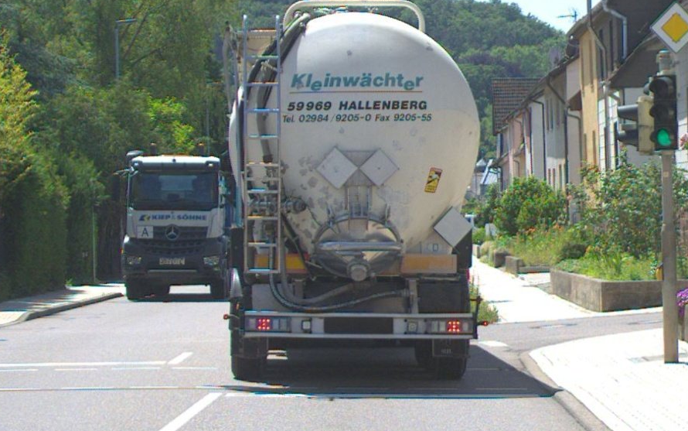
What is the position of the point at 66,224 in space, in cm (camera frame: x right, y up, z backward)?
(-664, -23, -6367)

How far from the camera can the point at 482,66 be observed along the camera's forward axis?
26102 millimetres

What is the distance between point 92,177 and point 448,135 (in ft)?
164

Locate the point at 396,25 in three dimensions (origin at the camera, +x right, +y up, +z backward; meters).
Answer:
(0.51, 1.85, -26.04)

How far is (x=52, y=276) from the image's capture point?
6215 centimetres

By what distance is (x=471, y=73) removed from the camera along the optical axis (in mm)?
26000

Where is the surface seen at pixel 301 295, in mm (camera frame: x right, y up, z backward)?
(-419, -779, -25950)

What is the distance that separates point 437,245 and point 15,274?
30.3 meters

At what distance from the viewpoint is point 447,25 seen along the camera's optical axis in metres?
26.4

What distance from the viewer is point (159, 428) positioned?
20851 mm

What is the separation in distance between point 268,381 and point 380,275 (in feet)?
9.46

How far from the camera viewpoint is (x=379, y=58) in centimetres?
2581

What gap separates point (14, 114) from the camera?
5597 centimetres

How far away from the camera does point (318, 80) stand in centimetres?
2582

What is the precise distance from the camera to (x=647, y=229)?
4812 cm
